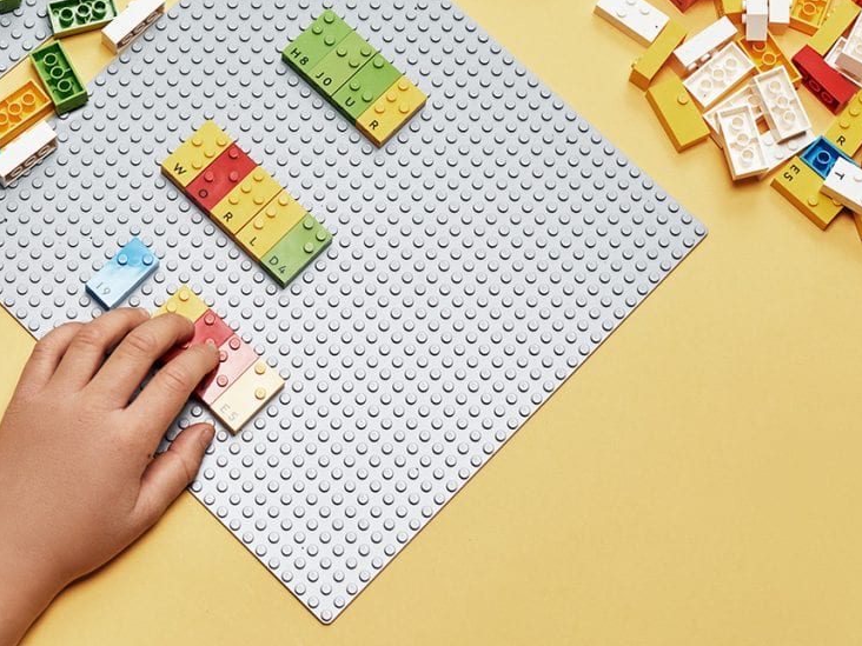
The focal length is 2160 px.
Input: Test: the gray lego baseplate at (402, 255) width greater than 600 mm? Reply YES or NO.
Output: NO
